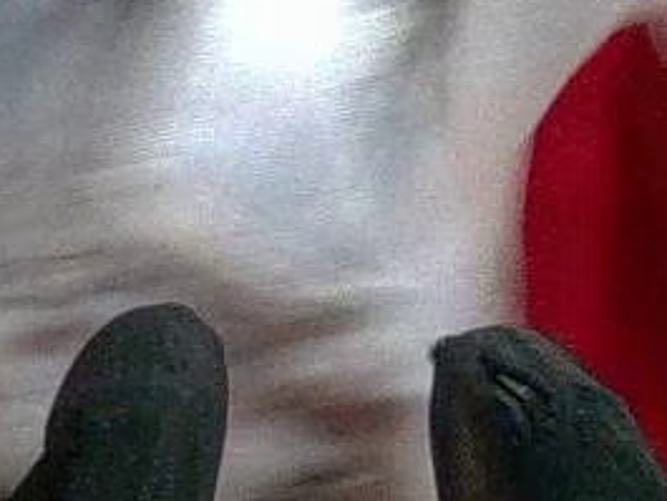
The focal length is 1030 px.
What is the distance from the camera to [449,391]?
0.093 m

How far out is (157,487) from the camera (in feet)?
0.229

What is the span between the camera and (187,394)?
7.9 centimetres

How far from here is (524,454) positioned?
7.4 cm
